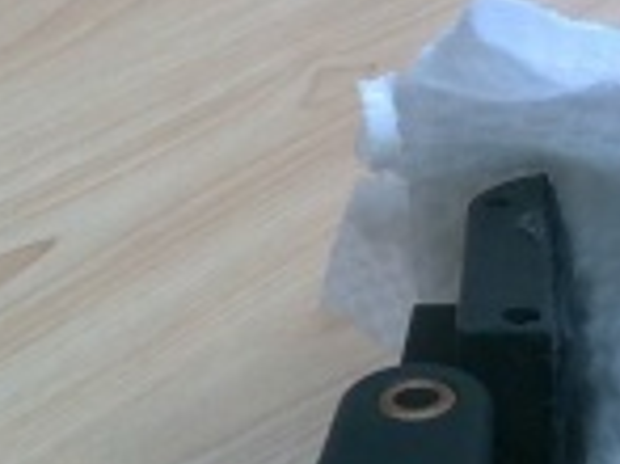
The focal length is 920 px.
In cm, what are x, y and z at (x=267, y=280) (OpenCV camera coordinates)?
(-0.8, 1.0, 19.6)

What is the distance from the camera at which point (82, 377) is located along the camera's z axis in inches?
7.46

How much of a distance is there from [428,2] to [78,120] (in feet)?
0.303

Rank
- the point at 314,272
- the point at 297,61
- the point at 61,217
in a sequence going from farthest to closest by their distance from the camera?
the point at 297,61 → the point at 61,217 → the point at 314,272

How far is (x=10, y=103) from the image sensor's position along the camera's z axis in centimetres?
24.1

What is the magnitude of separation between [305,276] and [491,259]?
0.362 ft

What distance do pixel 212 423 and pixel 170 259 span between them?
4.1 centimetres

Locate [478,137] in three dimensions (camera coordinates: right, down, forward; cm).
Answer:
(1.8, -1.0, 9.8)

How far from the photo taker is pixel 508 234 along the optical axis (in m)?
0.090

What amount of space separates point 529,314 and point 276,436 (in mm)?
104

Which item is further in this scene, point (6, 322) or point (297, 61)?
point (297, 61)

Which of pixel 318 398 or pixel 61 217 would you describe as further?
pixel 61 217

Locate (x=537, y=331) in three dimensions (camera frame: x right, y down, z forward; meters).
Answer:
(0.019, 0.008, 0.074)

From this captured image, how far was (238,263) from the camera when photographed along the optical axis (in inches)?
7.88

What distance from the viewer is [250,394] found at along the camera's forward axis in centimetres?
18.0

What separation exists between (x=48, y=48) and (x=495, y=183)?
18.0 cm

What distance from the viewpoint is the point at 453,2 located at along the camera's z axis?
0.242 metres

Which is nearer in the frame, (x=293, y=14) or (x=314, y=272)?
(x=314, y=272)

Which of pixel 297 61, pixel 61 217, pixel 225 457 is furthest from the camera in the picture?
pixel 297 61

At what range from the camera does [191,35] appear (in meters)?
0.248

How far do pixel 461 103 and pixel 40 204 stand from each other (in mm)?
143

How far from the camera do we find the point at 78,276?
0.205 m

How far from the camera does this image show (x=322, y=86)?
22.9 centimetres
